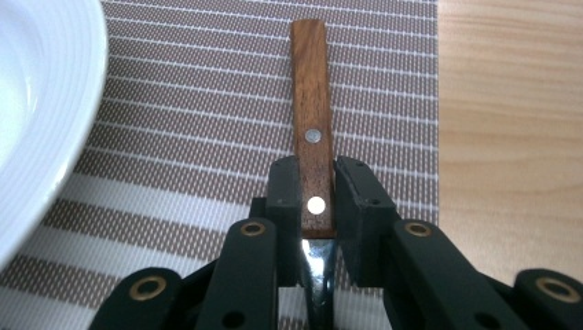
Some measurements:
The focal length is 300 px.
**What's the camera's distance to the mat near (206, 103), in millimeters? A rough figure will do.**
135 millimeters

**Camera-to-point (473, 180) range, in millimeters? A rough figure will do.**
116 millimeters

**I want to know how far the plate near (41, 103) is from the camera. In millimeters, please. A rough figure will do.**
104 millimeters

**Camera distance of the wooden handle near (311, 109), in millimeters? A rough figure will do.**
100 millimeters

**What is the true 3D distance from the mat near (206, 103) to the plate near (41, 103), in millimeters? A rough figure will do.**
59 millimeters

**How far would I have to move to get from the wooden handle near (311, 109) to point (22, 268) in a straight line, in millimeters? A rough figure will do.**
118 millimeters

**How far would I have to move to get from point (483, 74) to point (321, 85) in a straight line, in millimeters? A rough figure will do.**
86 millimeters

